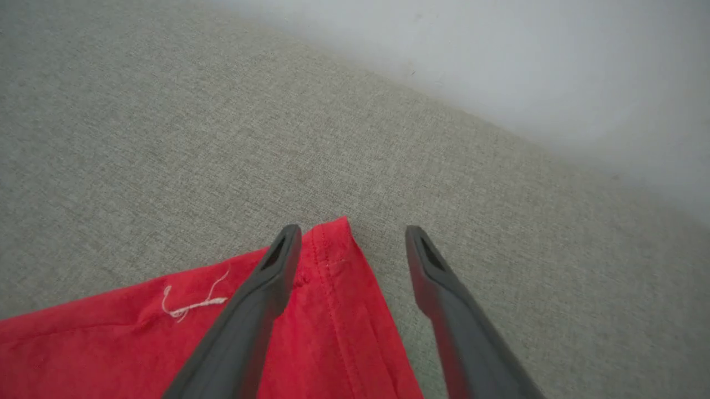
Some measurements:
1. The wall @ (499, 55) — depth? Reply in plain English.
Roughly 26.7 centimetres from the viewpoint.
2. distance camera point (635, 206)
Reply in plain English.
It's roughly 20.8 centimetres from the lens.
3. Please tell me the depth of point (84, 261) as seen from the camera. Reply in plain English.
About 12.9 centimetres from the camera.
4. Range to point (315, 137)? Reply in plain English.
I'd estimate 18.5 centimetres.
5. How much farther from the viewer is point (637, 167) than point (599, 344)? Reply in plain English.
Around 14.5 centimetres deeper.
6. how far apart the wall @ (499, 55) and point (599, 344)
Reply in plain English.
25.5 centimetres or so.
7. the depth at point (221, 68)? Reply in plain English.
20.6 centimetres, roughly.
8. the depth at point (456, 333)? Reply in plain English.
About 6.8 centimetres.
